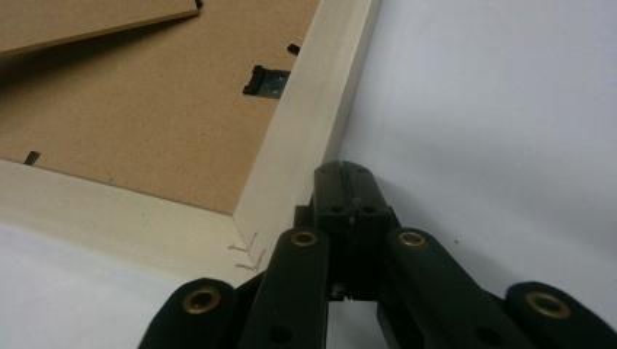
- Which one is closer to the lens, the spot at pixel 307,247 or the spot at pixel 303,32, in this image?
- The spot at pixel 307,247.
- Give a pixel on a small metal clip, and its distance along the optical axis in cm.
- 265,80, 15.4 cm
